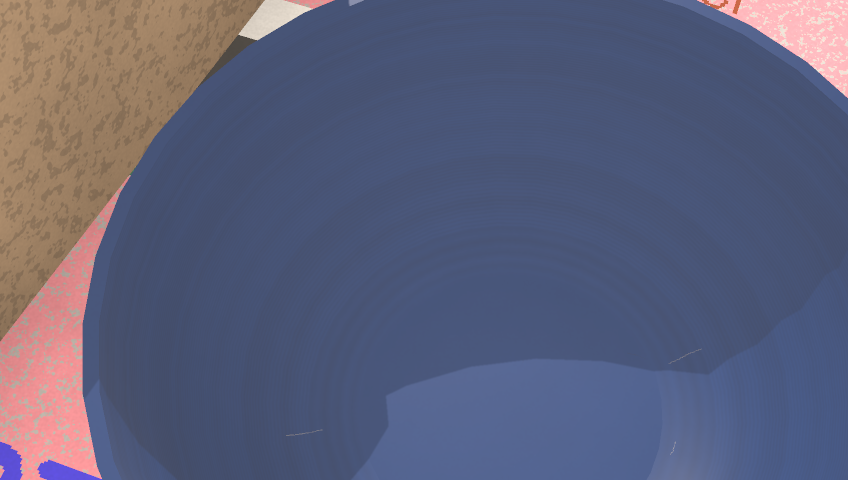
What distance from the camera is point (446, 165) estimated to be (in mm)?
304

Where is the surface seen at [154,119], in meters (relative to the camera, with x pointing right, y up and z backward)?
(-0.066, 0.030, -0.322)

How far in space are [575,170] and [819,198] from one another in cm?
5.7

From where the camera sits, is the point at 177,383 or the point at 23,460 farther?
the point at 23,460

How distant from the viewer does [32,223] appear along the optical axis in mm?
292

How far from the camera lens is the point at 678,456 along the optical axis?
0.281 metres

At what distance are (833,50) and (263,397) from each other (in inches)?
6.80

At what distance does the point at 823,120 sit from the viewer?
0.879ft

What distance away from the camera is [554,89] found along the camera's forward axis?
11.72 inches

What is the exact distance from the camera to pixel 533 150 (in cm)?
30.4

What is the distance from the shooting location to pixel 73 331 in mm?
302

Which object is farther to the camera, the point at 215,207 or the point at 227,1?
the point at 227,1

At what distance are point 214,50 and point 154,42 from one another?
3.1cm

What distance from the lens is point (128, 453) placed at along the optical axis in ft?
0.778

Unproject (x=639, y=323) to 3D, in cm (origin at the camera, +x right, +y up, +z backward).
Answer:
(4.9, -1.9, -29.6)

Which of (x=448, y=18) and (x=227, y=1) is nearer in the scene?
(x=448, y=18)

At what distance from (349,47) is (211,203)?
4.5 cm

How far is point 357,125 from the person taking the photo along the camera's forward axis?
0.967ft

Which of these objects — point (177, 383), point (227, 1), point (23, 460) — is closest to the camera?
point (177, 383)

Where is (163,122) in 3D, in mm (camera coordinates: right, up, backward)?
(-65, 29, -327)

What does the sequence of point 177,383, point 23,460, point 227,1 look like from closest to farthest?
point 177,383 → point 23,460 → point 227,1

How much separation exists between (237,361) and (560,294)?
0.076m

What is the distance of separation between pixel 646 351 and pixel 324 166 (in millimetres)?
83
